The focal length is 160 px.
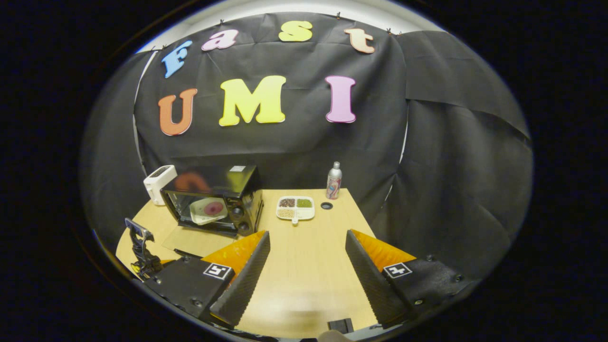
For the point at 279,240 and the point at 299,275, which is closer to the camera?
the point at 299,275

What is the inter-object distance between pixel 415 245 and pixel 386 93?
1.035 meters

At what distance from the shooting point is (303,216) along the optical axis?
0.570m

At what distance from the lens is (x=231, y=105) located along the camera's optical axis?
0.636m

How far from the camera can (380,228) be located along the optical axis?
100.4cm

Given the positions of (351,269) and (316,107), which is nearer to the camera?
(351,269)

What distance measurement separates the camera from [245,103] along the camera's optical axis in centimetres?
65.3

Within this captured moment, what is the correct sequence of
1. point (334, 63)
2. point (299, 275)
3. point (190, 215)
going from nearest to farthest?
point (299, 275) < point (190, 215) < point (334, 63)

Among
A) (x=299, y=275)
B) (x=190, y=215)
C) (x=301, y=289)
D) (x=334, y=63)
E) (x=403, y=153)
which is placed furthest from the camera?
(x=403, y=153)

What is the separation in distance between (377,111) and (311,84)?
398 millimetres

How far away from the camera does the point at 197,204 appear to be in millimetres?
491

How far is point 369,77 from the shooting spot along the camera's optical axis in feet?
2.050

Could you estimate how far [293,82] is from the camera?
2.095 feet

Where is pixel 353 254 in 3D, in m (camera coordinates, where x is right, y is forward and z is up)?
(0.043, 0.115, -0.081)

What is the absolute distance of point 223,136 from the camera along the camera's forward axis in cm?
70.1

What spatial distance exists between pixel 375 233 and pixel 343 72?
4.206ft

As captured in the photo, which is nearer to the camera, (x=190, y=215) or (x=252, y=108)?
(x=190, y=215)

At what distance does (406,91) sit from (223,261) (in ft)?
3.618

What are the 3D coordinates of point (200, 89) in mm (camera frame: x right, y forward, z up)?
(-569, 551, 527)

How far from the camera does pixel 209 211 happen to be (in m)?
0.478

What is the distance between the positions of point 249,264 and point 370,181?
0.933 m

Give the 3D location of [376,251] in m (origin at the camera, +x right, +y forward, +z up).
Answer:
(0.057, 0.097, -0.069)

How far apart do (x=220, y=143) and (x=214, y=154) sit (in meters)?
0.080
